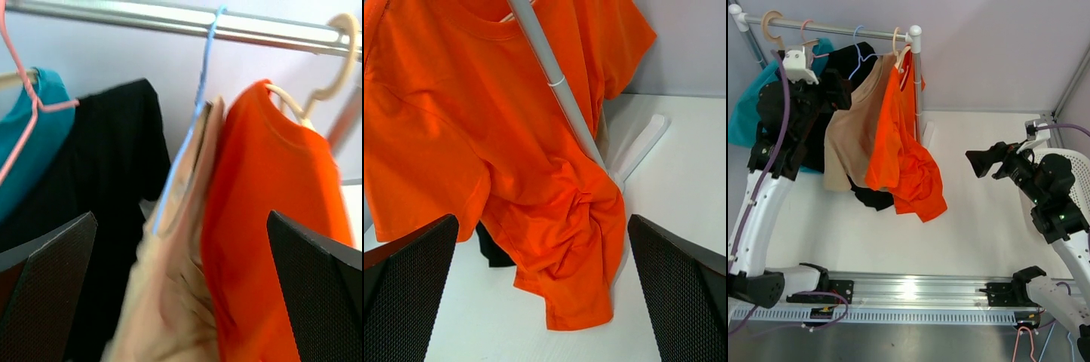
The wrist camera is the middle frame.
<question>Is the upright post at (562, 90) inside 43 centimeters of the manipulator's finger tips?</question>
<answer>yep</answer>
